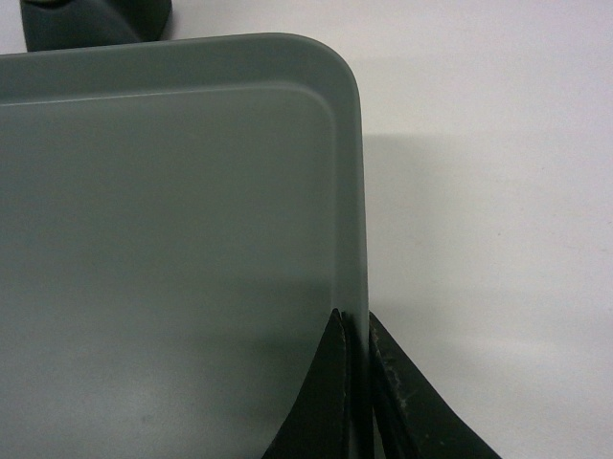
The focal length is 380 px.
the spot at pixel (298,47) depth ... 13.8 centimetres
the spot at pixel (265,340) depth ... 10.6 centimetres
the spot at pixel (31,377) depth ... 10.8 centimetres
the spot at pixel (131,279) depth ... 11.7 centimetres
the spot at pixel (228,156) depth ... 13.5 centimetres
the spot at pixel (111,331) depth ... 11.0 centimetres
